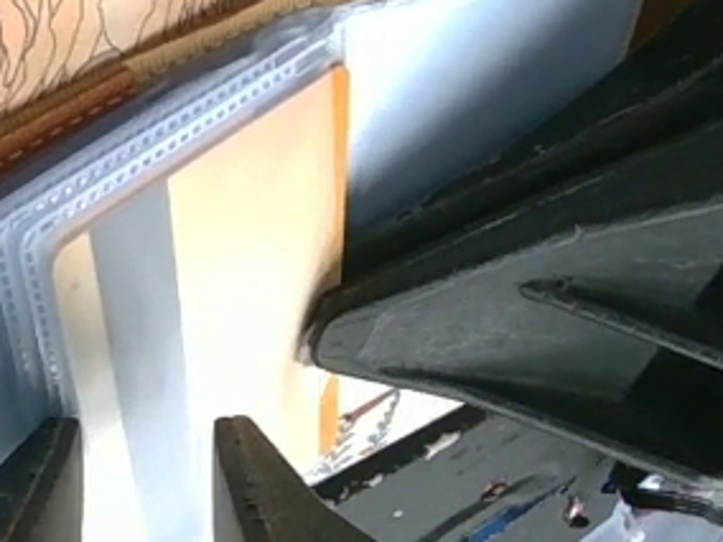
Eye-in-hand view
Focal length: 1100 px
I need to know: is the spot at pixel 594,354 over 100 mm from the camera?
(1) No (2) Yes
2
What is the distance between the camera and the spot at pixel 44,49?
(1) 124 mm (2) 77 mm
1
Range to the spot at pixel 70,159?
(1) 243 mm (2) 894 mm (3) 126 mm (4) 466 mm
3
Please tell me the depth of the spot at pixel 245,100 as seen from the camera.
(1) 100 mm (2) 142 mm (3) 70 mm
2
